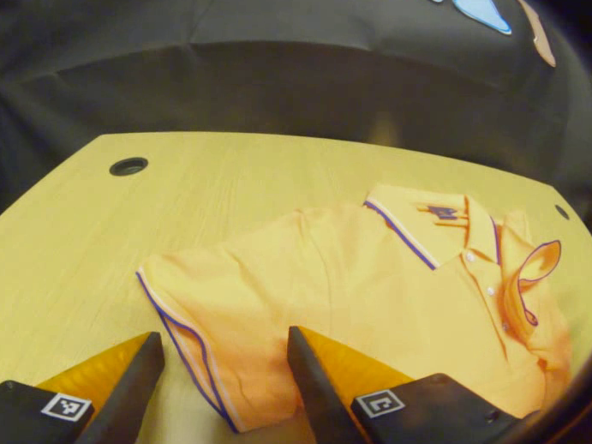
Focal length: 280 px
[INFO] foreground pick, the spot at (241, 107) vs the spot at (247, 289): spot at (247, 289)
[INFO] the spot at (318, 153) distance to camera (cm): 41.4
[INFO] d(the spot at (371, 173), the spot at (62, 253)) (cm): 39.4
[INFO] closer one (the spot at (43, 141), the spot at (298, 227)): spot at (298, 227)
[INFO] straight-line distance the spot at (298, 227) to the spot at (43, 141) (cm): 69.9
